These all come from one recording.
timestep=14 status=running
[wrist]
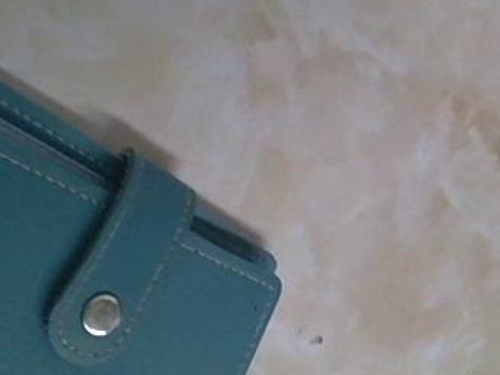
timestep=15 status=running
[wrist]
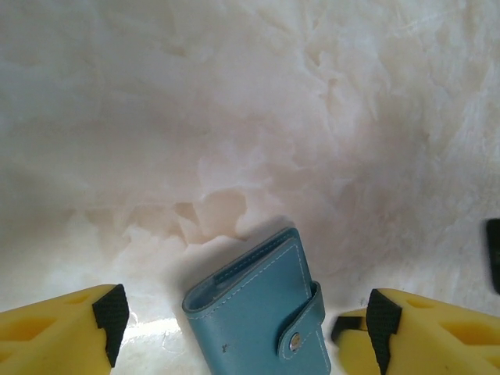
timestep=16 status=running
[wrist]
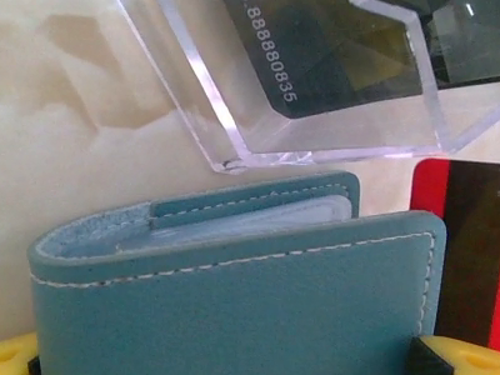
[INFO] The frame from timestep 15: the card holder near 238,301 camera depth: 5.6 inches
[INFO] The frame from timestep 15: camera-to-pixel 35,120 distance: 4.1 inches
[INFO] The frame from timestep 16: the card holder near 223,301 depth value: 2.9 inches
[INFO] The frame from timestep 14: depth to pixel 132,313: 5.7 inches
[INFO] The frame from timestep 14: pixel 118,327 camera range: 5.6 inches
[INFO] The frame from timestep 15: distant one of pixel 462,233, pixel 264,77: Pixel 462,233
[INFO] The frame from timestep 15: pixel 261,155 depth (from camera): 6.5 inches
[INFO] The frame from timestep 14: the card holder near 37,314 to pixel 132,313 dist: 0.9 inches
